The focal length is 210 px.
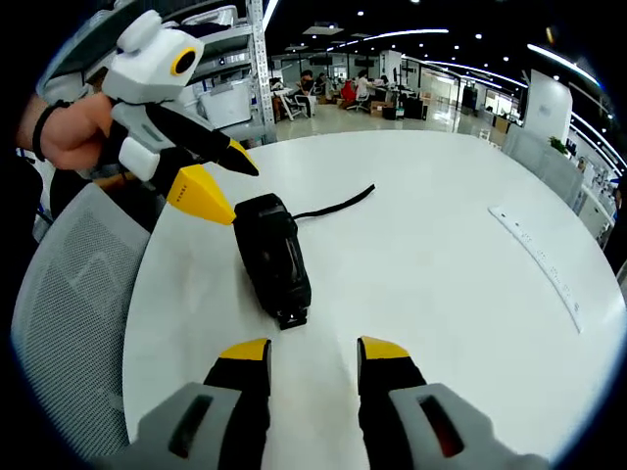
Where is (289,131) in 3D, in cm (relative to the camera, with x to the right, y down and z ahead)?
(-43.8, -175.5, 295.3)

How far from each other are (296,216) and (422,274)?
0.173 m

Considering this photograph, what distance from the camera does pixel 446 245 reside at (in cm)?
22.3

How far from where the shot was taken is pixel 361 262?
21.5cm

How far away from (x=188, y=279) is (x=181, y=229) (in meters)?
0.114

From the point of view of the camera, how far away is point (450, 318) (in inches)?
6.22

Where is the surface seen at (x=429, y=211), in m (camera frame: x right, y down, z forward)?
(0.165, -0.044, 0.269)

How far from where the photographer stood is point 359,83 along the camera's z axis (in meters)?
3.596

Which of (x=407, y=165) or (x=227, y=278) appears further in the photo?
(x=407, y=165)

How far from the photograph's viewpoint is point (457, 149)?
483 mm

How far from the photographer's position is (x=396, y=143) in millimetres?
483

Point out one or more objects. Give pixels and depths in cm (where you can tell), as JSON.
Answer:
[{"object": "tape measure", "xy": [274, 257], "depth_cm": 14.9}, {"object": "office chair", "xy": [78, 294]}]

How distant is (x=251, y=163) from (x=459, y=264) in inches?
10.53

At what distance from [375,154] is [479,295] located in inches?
14.34

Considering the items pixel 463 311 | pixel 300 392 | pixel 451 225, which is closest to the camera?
pixel 300 392

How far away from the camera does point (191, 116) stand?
0.150 metres

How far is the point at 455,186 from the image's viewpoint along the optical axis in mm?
321

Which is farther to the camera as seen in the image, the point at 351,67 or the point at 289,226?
the point at 351,67
